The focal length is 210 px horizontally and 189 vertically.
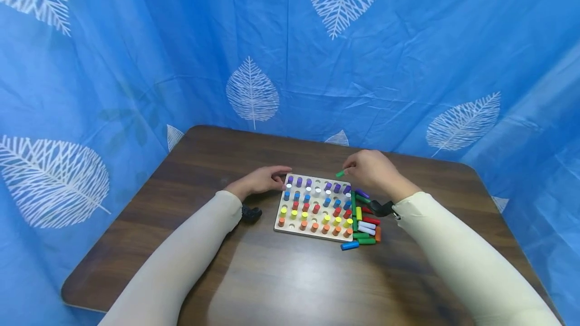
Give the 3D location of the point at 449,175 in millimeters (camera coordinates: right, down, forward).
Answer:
(525, 44, 692)

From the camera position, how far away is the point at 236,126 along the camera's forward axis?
0.751 meters

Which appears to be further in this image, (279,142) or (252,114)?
(279,142)

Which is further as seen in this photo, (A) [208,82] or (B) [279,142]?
(B) [279,142]

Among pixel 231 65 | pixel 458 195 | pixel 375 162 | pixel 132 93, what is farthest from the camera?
pixel 458 195

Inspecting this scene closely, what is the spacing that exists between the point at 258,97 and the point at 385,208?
18.81 inches

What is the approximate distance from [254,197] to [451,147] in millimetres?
645

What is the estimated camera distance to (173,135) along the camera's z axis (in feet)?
2.191

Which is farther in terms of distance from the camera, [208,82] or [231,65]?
[208,82]

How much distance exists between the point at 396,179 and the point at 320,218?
22.4 centimetres

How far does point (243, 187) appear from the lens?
50.2 cm

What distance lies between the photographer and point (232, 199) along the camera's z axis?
1.515ft

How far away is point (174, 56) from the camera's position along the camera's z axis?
1.870 ft

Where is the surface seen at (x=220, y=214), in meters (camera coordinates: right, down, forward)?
(-0.133, 0.114, 0.422)

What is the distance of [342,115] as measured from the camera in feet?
2.175

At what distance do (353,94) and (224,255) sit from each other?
0.564 meters

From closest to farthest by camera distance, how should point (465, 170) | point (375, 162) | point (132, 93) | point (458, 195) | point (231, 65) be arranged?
1. point (375, 162)
2. point (132, 93)
3. point (231, 65)
4. point (458, 195)
5. point (465, 170)

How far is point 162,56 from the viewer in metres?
0.548

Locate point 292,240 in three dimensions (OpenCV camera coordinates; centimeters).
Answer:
(1.1, 20.6, 50.8)

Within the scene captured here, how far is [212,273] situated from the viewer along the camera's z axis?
0.444 meters

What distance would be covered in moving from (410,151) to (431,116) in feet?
0.539

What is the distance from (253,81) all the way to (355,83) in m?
0.278

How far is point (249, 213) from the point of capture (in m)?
0.497
